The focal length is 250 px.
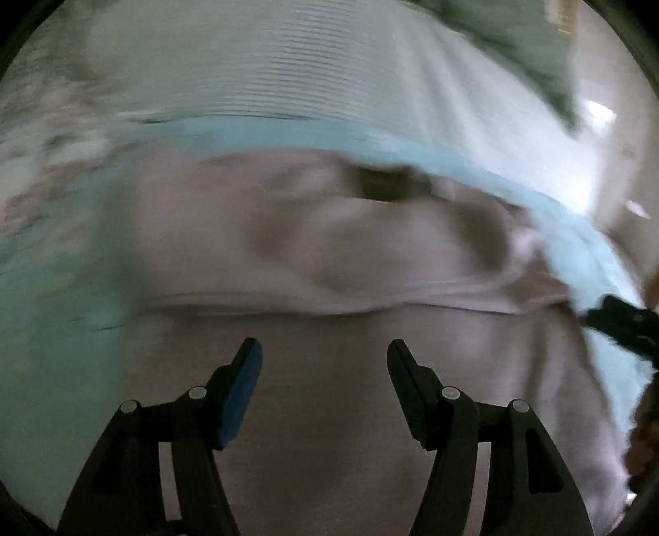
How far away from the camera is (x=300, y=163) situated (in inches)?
11.11

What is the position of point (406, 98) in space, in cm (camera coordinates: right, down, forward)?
(13.9, -30.5, 33.8)

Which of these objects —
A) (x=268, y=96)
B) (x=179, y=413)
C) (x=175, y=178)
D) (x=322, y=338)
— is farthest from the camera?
(x=268, y=96)

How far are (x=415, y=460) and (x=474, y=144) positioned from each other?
52.6cm

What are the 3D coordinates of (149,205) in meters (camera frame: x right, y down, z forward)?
(-0.183, -0.076, 0.212)

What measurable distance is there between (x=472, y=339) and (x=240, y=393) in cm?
16.3

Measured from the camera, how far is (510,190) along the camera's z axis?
0.373 metres

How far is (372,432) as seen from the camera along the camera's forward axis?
0.121 metres

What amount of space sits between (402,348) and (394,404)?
5.4 centimetres

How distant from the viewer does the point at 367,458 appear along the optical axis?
0.365 feet

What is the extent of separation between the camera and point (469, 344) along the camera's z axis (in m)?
0.161

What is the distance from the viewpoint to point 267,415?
12.1 cm

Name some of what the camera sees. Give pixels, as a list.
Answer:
- green cloth (515, 45)
- dusty-pink sweater (330, 256)

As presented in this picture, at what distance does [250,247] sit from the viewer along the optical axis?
17.1 cm

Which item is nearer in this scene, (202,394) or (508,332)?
(202,394)

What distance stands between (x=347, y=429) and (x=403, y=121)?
1.480ft

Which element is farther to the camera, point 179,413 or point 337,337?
point 337,337

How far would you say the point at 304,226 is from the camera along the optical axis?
0.179 m
